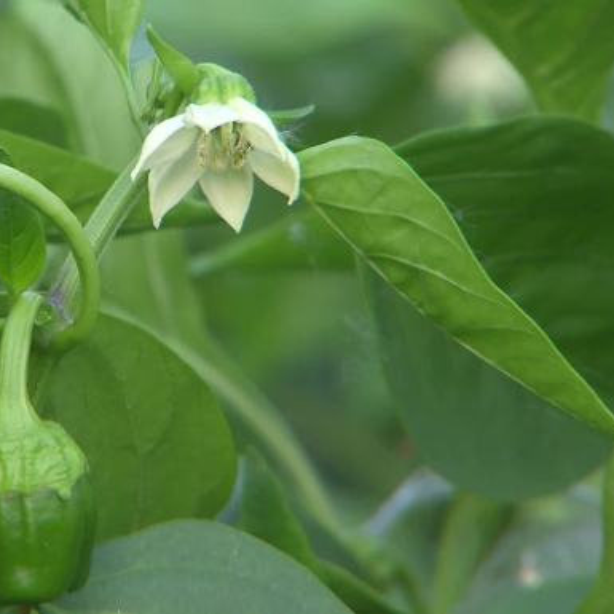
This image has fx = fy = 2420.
Please estimate how far the white flower at (216, 158) lies from the flower petal at (171, 184). Answer in a sentence.

The white flower at (216, 158) and the flower petal at (171, 184) sit about 0.3 inches from each other.

What is the distance between the pepper stem at (13, 370) and the young pepper fruit at (19, 488), measured point to point? Answer in a sentence.

The pepper stem at (13, 370) and the young pepper fruit at (19, 488) are 0.7 inches apart.

Find the distance between the pepper stem at (13, 370) and the camera. Answer in a sentence.

In camera coordinates, the pepper stem at (13, 370) has a depth of 14.2 inches.

Depth to the broad green leaf at (74, 389), please. Answer in a sentence.

From the look of it, the broad green leaf at (74, 389) is 16.0 inches from the camera.

What's the distance to the young pepper fruit from the camera position? Answer in a sentence.

Looking through the camera, the young pepper fruit is about 14.1 inches away.

Find the depth of the flower petal at (171, 184). Answer in a sentence.

The distance from the camera to the flower petal at (171, 184) is 15.2 inches.

From where this photo was taken, how far away is the white flower at (216, 158)? Answer in a sentence.

The estimated depth of the white flower at (216, 158) from the camera is 15.2 inches.

